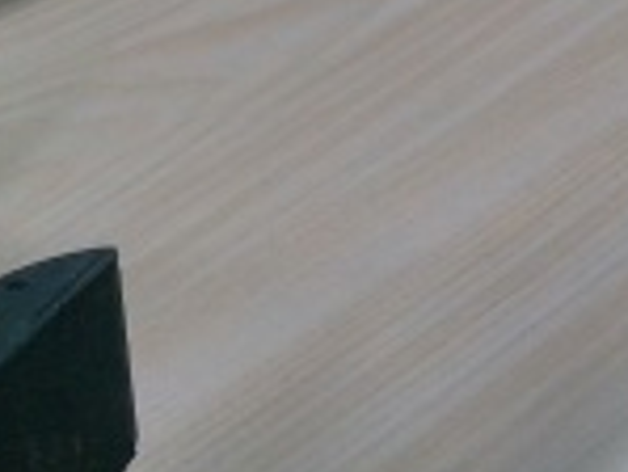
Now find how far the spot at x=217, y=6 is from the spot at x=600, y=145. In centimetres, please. Roughly 14.6 centimetres.
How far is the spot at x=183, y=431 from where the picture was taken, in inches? I'd say 8.7 inches.
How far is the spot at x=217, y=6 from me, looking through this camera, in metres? 0.329 metres from the camera.
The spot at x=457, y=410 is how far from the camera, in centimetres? About 21.4 centimetres from the camera.
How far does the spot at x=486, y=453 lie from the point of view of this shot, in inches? About 8.1 inches.
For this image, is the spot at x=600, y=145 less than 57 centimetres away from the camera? Yes.
